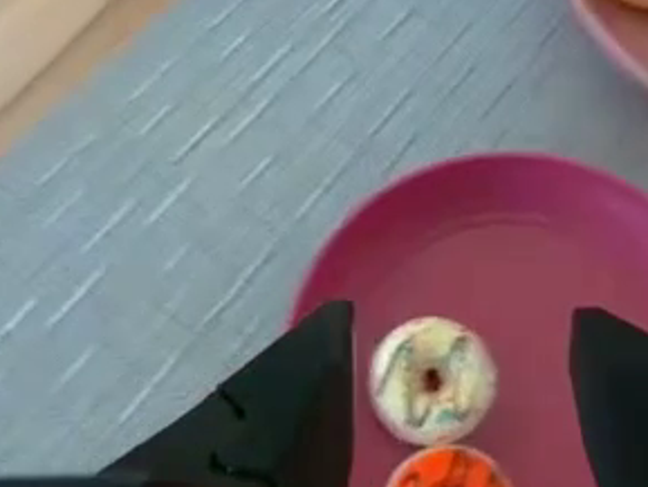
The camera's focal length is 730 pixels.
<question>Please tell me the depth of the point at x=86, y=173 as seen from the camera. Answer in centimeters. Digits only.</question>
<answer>33.5</answer>
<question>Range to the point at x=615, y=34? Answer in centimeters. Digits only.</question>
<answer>35.4</answer>
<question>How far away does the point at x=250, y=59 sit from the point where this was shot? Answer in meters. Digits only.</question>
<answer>0.359</answer>
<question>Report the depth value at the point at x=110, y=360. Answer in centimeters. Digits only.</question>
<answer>30.4</answer>
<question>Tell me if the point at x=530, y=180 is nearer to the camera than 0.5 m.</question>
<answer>Yes</answer>
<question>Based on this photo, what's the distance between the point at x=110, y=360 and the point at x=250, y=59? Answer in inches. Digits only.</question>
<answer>6.1</answer>
